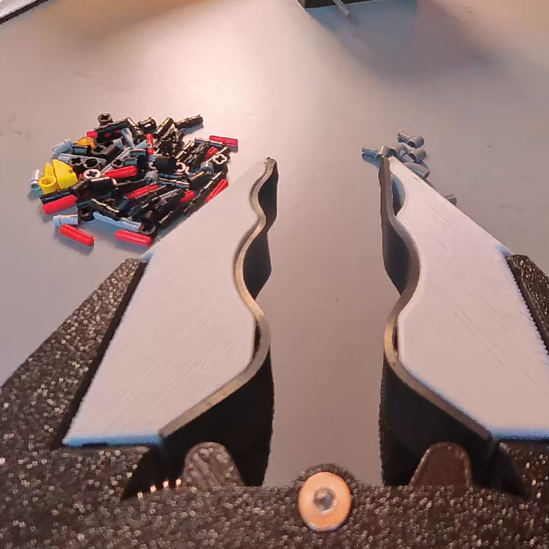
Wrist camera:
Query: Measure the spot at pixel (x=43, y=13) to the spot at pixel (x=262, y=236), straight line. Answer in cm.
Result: 31.9
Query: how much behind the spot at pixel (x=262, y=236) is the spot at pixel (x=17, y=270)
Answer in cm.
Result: 11.3
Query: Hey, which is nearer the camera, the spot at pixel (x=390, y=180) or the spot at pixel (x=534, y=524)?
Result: spot at pixel (x=534, y=524)
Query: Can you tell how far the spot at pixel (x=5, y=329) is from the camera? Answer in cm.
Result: 20.2
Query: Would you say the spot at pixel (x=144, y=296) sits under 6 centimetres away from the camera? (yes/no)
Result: No
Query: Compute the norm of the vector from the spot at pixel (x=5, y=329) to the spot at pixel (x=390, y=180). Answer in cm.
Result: 16.5
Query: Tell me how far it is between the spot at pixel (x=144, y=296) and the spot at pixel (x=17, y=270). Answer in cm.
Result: 15.1
